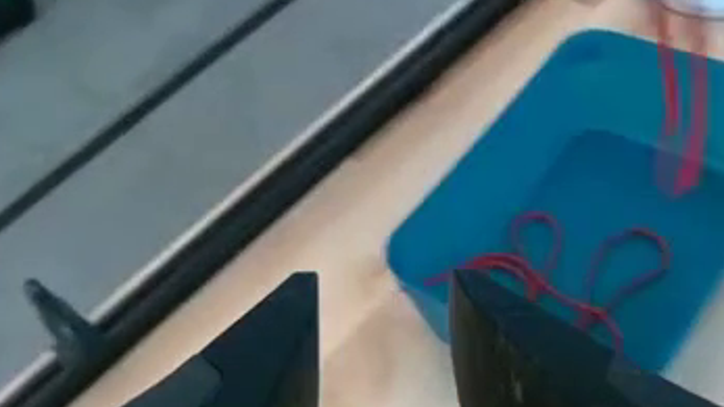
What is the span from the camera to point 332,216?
0.425 m

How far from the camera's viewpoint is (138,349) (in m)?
0.396

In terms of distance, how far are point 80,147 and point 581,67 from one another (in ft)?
5.977

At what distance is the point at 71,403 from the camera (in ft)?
1.256

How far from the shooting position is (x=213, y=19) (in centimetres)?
217.0

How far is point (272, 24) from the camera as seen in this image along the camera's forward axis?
2074 mm

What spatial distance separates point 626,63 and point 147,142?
1.680 meters

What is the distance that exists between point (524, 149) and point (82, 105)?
1961 mm

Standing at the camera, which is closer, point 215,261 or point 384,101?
point 215,261

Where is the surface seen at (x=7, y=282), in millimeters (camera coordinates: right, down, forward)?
(-904, 202, 1675)

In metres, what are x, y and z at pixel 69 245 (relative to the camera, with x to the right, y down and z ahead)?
(-0.751, 0.107, 1.698)

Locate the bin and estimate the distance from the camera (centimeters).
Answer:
(460,228), 35.9 centimeters

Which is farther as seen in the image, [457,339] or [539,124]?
[539,124]

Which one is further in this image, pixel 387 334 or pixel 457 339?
pixel 387 334

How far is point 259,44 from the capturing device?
202.2cm

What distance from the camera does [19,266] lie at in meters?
1.701

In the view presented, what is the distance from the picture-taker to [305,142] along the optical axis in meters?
0.450

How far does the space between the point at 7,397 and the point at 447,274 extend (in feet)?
0.847

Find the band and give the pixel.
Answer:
(677,94)
